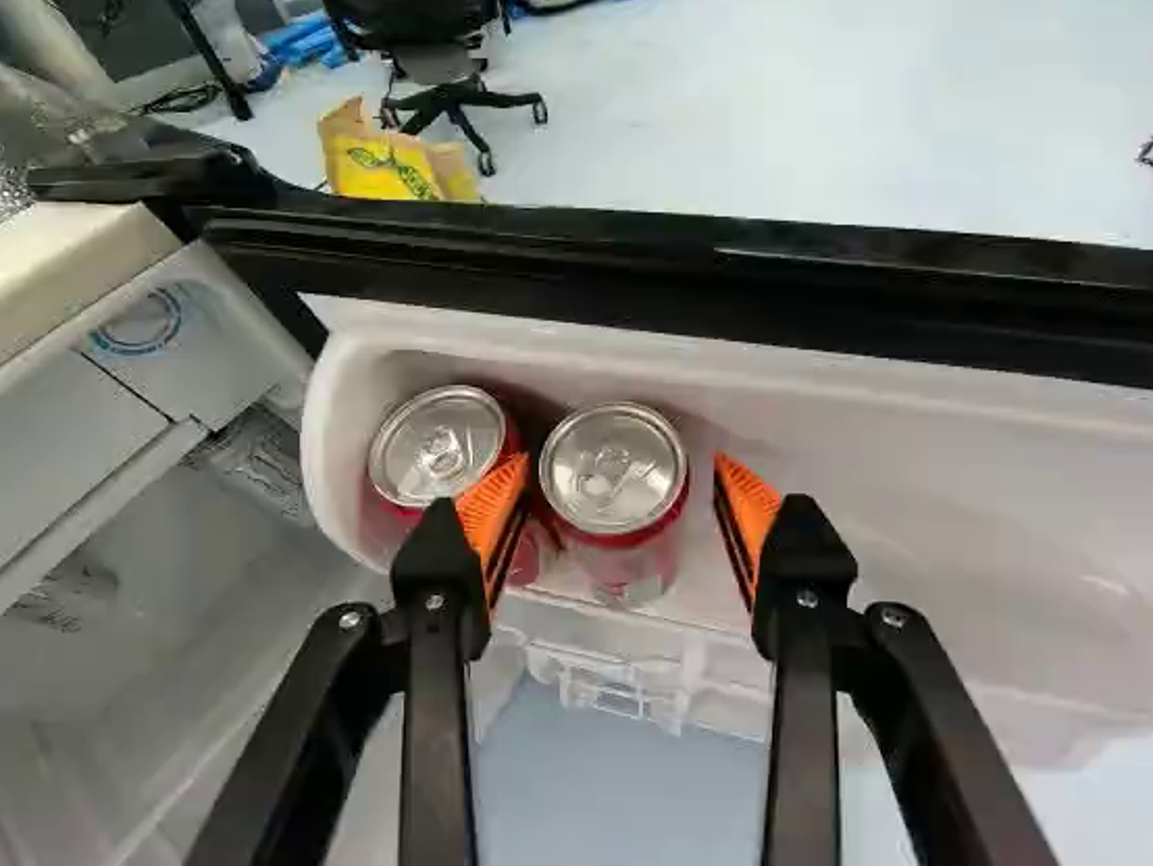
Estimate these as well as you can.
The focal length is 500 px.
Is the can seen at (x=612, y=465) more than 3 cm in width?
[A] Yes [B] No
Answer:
A
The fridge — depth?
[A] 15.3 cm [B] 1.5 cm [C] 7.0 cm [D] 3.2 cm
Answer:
A
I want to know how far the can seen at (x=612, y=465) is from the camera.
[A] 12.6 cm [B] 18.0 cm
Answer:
B
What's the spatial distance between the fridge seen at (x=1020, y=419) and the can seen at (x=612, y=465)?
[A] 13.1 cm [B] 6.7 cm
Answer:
A
